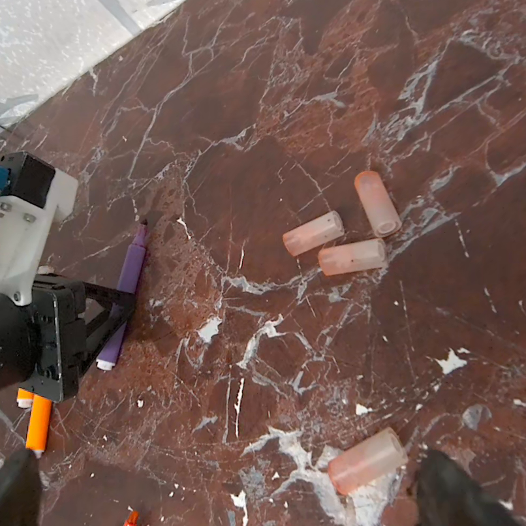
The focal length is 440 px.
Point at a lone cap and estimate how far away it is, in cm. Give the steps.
Pixel: (366, 461)
Edges: (331, 481), (401, 444)
Apparent size = √((401 - 331)² + (481 - 444)²) = 79 px
Real size ≈ 3.8 cm
Depth = focal length · real size / apparent size = 440 · 3.8 / 79 = 21.2 cm
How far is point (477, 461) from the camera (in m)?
0.190
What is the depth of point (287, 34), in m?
0.377
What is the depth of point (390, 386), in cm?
22.4
